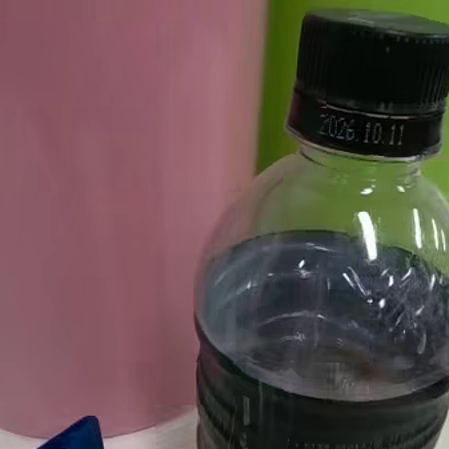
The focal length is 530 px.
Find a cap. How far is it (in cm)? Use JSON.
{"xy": [364, 83], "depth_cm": 9.3}
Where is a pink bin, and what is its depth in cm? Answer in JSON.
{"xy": [124, 35], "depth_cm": 14.6}
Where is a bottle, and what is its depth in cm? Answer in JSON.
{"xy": [332, 328], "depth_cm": 10.5}
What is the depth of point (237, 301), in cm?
11.1
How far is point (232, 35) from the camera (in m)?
0.173
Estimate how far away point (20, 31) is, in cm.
13.6
